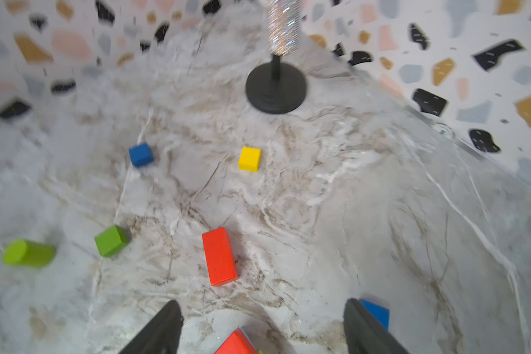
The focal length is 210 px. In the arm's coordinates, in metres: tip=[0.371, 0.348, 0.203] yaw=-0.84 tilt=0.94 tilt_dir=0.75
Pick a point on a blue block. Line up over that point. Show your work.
Blue block: pixel (141, 156)
Spot straight below the gripper: (266, 307)
Gap right in the picture: about -0.194 m
Gap up in the picture: about 0.200 m
Picture right, in the arm's axes = (cos(yaw), sin(yaw)) = (cos(-0.84), sin(-0.84)) = (0.667, -0.745)
Picture up, in the arm's axes = (-sin(yaw), cos(yaw)) = (0.745, 0.667)
Move = gap right * picture right + gap up * picture up = -0.194 * (0.667, -0.745) + 0.200 * (0.745, 0.667) = (0.020, 0.278) m
New position = tip + move = (0.371, 0.348) + (0.020, 0.278) = (0.391, 0.626) m
Distance to move = sqrt(0.020^2 + 0.278^2) = 0.279 m
Lined up to begin with (within 0.02 m)? 0.279 >= 0.02, so no
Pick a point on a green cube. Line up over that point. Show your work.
Green cube: pixel (112, 240)
Spot straight below the gripper: (266, 307)
Gap right in the picture: about -0.205 m
Gap up in the picture: about 0.077 m
Picture right, in the arm's axes = (cos(yaw), sin(yaw)) = (cos(-0.84), sin(-0.84)) = (0.667, -0.745)
Picture up, in the arm's axes = (-sin(yaw), cos(yaw)) = (0.745, 0.667)
Move = gap right * picture right + gap up * picture up = -0.205 * (0.667, -0.745) + 0.077 * (0.745, 0.667) = (-0.079, 0.204) m
New position = tip + move = (0.371, 0.348) + (-0.079, 0.204) = (0.292, 0.552) m
Distance to move = sqrt((-0.079)^2 + 0.204^2) = 0.219 m
Lined up to begin with (within 0.02 m)? 0.219 >= 0.02, so no
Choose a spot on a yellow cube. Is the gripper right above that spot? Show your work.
Yellow cube: pixel (252, 154)
Spot straight below the gripper: (266, 307)
Gap right in the picture: about -0.019 m
Gap up in the picture: about 0.198 m
Picture right, in the arm's axes = (cos(yaw), sin(yaw)) = (cos(-0.84), sin(-0.84)) = (0.667, -0.745)
Picture up, in the arm's axes = (-sin(yaw), cos(yaw)) = (0.745, 0.667)
Move = gap right * picture right + gap up * picture up = -0.019 * (0.667, -0.745) + 0.198 * (0.745, 0.667) = (0.135, 0.146) m
New position = tip + move = (0.371, 0.348) + (0.135, 0.146) = (0.506, 0.494) m
Distance to move = sqrt(0.135^2 + 0.146^2) = 0.199 m
Lined up (within 0.02 m)? 0.199 >= 0.02, so no
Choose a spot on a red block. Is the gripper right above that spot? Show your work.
Red block: pixel (215, 240)
Spot straight below the gripper: (266, 307)
Gap right in the picture: about -0.062 m
Gap up in the picture: about 0.070 m
Picture right, in the arm's axes = (cos(yaw), sin(yaw)) = (cos(-0.84), sin(-0.84)) = (0.667, -0.745)
Picture up, in the arm's axes = (-sin(yaw), cos(yaw)) = (0.745, 0.667)
Move = gap right * picture right + gap up * picture up = -0.062 * (0.667, -0.745) + 0.070 * (0.745, 0.667) = (0.011, 0.093) m
New position = tip + move = (0.371, 0.348) + (0.011, 0.093) = (0.382, 0.441) m
Distance to move = sqrt(0.011^2 + 0.093^2) = 0.094 m
Lined up (within 0.02 m)? 0.094 >= 0.02, so no
